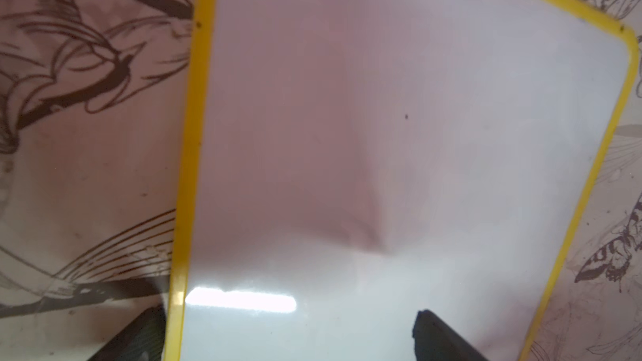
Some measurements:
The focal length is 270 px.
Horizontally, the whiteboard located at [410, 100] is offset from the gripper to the right.
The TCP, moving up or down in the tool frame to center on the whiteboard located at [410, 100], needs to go 2.6 inches up.
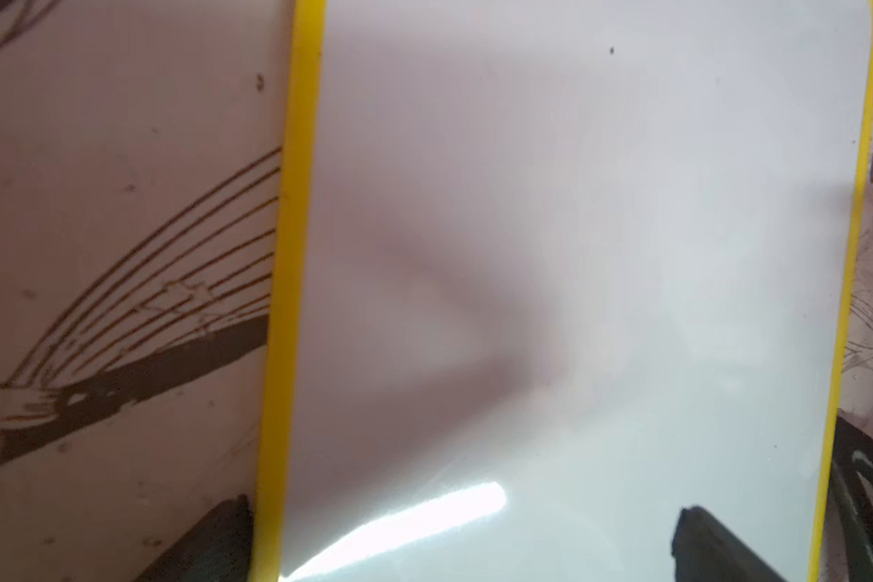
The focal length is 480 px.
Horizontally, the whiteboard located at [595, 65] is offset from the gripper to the right.
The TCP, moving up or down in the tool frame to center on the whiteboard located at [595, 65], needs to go 3.0 inches up.
